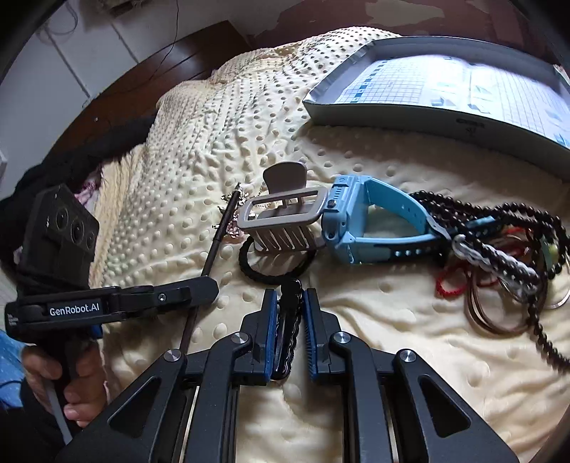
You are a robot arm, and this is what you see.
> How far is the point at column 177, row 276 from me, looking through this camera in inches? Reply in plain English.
Close to 6.4 inches.
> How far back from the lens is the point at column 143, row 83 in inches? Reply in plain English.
It's 29.8 inches away.
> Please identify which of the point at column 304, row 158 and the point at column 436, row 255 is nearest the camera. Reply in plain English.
The closer one is the point at column 436, row 255.
